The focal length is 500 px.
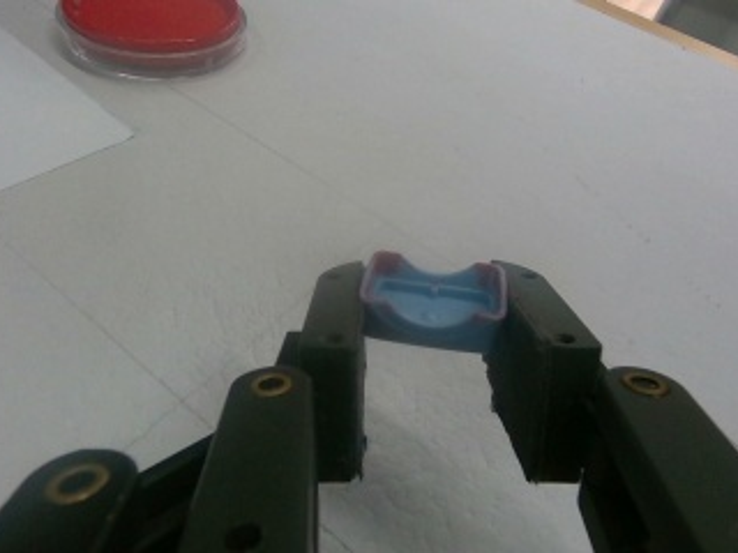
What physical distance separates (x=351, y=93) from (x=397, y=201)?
0.07 meters

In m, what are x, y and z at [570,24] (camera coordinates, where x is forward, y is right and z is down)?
(0.330, 0.135, -0.169)

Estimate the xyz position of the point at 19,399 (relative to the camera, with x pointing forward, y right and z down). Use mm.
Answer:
(123, -85, 30)

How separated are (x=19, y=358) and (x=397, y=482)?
10.1cm

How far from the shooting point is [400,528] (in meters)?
0.12

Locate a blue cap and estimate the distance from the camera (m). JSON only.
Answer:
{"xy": [437, 302], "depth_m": 0.081}

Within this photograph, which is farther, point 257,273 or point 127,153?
point 127,153

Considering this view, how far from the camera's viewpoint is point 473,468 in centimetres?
12.9

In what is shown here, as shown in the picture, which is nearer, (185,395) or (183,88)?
(185,395)

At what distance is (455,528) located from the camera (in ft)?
0.39

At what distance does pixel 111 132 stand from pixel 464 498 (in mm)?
177

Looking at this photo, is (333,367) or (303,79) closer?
(333,367)

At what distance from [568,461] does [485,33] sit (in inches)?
11.51

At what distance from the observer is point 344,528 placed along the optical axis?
11.6 cm

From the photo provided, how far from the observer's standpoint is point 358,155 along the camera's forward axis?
205 mm

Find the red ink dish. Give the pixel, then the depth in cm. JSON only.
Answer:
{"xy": [148, 26], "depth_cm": 21.7}

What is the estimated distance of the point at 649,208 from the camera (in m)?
0.21

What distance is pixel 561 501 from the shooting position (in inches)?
5.00

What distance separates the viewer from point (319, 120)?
216 millimetres
